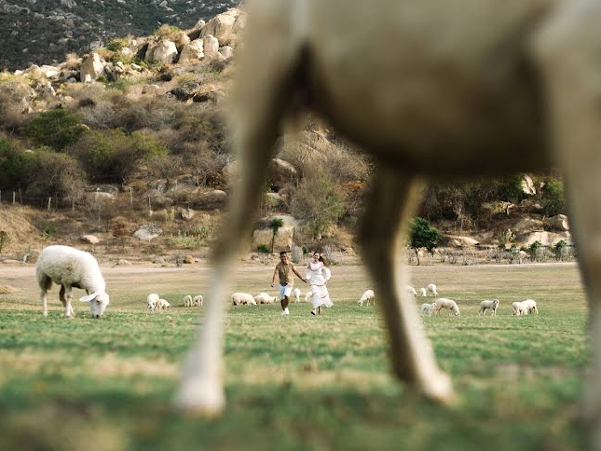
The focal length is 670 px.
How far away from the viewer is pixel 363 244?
12.0 ft

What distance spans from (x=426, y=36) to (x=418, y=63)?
0.34 feet

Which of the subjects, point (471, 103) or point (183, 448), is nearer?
point (183, 448)

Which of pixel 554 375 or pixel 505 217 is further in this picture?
pixel 505 217

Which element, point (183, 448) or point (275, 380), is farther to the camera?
point (275, 380)

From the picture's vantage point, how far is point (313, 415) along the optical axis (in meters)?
2.63

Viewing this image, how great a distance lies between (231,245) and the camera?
3.09m

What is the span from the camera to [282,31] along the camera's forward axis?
9.69 ft

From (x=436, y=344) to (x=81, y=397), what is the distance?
178 inches

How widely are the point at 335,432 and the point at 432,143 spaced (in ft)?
3.94

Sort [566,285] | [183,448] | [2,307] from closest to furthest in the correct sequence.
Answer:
[183,448] < [2,307] < [566,285]

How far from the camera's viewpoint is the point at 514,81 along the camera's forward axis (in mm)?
2435

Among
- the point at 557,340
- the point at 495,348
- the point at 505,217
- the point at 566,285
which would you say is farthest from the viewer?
the point at 505,217

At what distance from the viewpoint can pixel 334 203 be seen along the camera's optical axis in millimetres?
47304

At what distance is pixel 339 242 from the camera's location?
4569cm

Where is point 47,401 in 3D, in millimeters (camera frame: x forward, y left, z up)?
(2739, 1031, -717)

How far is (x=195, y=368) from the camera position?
2.80m

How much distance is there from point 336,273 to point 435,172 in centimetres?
3207

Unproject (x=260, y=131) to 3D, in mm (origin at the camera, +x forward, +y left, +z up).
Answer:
(3056, 183, 429)

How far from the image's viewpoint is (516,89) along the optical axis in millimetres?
2453

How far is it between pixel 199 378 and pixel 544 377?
2312mm

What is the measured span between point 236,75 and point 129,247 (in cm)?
4169

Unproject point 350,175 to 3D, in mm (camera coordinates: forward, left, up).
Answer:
(58523, -4407, 4368)
